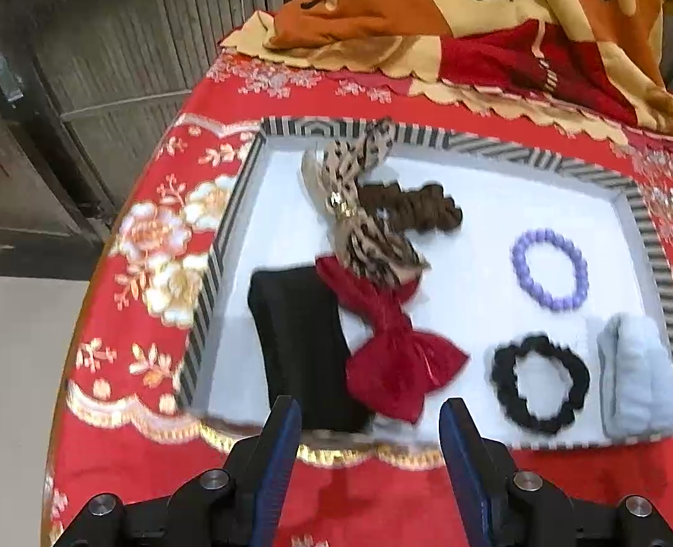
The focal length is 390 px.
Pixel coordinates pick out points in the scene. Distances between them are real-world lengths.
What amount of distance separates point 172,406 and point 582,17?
58.6 cm

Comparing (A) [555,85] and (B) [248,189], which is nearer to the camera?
(B) [248,189]

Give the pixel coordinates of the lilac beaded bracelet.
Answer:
(550, 269)

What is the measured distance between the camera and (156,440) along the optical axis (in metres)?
0.20

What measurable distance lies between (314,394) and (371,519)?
8.3 cm

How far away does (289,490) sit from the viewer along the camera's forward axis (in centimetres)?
19.0

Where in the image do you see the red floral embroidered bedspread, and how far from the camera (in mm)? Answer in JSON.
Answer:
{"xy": [392, 509], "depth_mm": 183}

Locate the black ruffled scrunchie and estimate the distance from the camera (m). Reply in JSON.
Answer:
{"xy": [540, 384], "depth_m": 0.214}

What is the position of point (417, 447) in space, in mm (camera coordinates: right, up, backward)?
(45, -98, -200)

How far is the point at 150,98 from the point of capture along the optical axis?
2.517 feet

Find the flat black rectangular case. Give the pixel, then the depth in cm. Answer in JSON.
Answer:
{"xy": [304, 346], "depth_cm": 18.6}

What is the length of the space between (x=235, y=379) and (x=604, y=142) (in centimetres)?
44.9

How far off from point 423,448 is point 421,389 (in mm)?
38

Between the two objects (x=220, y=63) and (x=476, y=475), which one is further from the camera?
(x=220, y=63)

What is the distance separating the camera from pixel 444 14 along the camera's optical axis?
386mm

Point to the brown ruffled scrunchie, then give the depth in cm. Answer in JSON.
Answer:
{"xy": [424, 208], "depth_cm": 26.1}

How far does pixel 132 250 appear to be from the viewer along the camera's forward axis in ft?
0.85

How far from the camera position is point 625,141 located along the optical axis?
357mm

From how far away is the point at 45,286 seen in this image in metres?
1.20

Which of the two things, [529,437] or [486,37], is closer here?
[529,437]

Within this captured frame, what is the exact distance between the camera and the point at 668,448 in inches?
7.28

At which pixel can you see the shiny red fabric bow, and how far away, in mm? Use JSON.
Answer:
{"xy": [405, 358], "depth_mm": 202}

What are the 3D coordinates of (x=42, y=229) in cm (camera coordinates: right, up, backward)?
(-109.9, 19.8, -113.4)
